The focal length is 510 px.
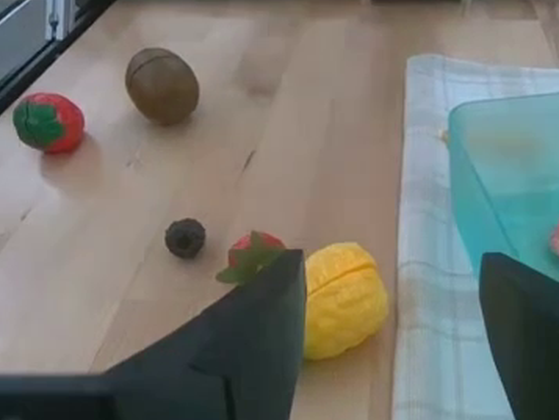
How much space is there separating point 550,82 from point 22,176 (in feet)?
1.350

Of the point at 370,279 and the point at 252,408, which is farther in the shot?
the point at 370,279

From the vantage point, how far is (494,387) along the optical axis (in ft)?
0.730

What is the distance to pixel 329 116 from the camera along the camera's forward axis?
15.54 inches

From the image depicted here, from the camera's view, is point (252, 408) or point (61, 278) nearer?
point (252, 408)

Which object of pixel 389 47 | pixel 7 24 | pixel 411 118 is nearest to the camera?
pixel 411 118

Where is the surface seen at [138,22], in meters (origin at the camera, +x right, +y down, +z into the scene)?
(-0.148, -0.200, 0.558)

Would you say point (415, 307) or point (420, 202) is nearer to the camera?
point (415, 307)

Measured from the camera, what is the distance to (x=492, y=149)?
28.7 cm

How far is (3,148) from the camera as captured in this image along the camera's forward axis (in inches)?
16.51

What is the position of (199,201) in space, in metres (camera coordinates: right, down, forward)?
(-0.051, -0.006, 0.346)

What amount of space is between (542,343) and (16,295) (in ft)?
0.986

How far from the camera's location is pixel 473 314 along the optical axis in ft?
0.824

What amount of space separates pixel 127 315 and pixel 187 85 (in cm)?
18.8

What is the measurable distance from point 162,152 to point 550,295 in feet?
1.120

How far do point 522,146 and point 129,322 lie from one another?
0.245 meters

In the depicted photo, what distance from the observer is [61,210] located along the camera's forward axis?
35.6cm

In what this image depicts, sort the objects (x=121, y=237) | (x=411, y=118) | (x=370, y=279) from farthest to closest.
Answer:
(x=411, y=118) → (x=121, y=237) → (x=370, y=279)

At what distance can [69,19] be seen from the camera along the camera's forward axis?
1.810 feet

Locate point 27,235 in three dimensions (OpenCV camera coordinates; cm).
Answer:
(-15.8, 1.6, 34.3)

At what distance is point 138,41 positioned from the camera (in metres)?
0.527

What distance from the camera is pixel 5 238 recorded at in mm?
345

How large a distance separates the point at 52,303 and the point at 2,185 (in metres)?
0.130
